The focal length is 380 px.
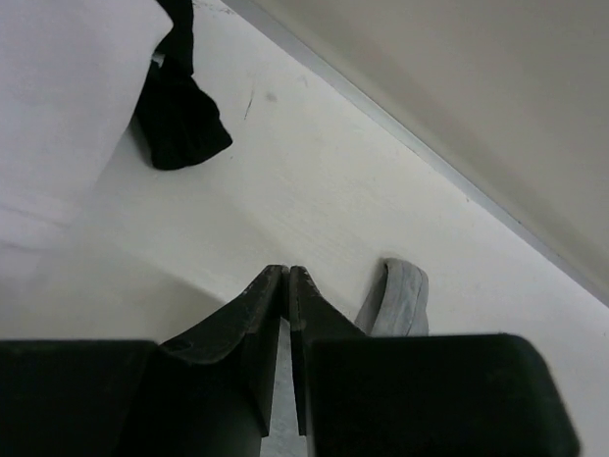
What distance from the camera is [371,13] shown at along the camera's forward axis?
0.27 m

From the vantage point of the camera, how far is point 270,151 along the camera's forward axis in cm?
27.6

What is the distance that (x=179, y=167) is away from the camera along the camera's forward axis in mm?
234

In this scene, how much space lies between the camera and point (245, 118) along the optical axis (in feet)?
0.89

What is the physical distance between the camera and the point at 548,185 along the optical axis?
35.1 cm

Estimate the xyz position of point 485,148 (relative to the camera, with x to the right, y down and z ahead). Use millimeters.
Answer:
(160, -71, 340)

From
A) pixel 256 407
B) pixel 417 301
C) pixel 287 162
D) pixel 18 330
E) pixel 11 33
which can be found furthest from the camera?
pixel 417 301

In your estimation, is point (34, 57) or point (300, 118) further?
point (300, 118)

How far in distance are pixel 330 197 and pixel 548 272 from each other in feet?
0.93

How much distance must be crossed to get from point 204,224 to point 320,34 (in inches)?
6.99

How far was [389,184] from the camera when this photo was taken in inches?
12.88

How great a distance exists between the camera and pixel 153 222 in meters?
0.23

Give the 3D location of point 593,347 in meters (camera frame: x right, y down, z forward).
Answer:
(0.325, 0.134, 0.431)

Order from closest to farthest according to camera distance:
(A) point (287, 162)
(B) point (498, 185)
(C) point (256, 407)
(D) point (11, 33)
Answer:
1. (C) point (256, 407)
2. (D) point (11, 33)
3. (A) point (287, 162)
4. (B) point (498, 185)

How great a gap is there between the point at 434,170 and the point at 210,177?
0.21 metres

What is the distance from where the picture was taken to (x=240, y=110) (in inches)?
10.68

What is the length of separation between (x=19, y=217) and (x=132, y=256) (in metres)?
0.06

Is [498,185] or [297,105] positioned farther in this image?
[498,185]

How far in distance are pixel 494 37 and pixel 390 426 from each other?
0.944 ft

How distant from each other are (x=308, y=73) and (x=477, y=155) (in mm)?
170

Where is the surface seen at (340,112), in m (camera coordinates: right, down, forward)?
(0.030, -0.096, 0.317)

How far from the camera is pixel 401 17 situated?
0.26 m

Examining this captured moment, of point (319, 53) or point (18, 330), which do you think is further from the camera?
point (319, 53)
